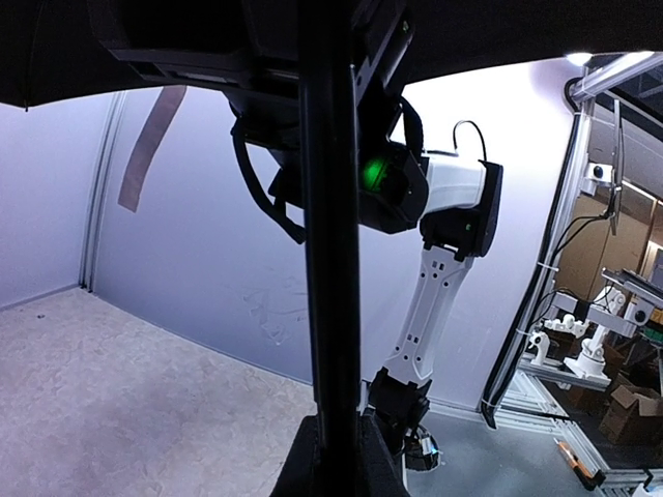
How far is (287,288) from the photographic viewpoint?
753 millimetres

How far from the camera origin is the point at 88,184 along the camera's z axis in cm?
73.6

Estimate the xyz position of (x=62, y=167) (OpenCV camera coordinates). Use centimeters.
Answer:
(-58.8, -17.9, 63.4)

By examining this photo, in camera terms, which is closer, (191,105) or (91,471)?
(91,471)

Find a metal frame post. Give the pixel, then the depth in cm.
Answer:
(554, 259), 65.5 cm

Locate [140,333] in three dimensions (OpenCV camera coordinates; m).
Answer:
(-0.389, 0.171, 0.659)

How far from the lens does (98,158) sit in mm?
745

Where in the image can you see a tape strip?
[150, 144]

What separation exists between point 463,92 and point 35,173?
2.889 ft

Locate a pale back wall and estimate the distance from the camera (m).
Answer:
(185,237), 0.766 m

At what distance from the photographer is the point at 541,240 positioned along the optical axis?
67.2 centimetres

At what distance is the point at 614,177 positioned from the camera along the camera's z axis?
0.54m

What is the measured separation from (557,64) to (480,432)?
787mm

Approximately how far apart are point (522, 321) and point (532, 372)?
0.49m

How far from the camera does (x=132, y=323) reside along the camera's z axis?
687 millimetres

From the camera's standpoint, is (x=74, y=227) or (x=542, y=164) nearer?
(x=542, y=164)

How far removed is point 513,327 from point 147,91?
0.98 m

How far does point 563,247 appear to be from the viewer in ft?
2.08

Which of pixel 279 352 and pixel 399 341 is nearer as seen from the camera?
pixel 399 341

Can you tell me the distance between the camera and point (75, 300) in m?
0.67
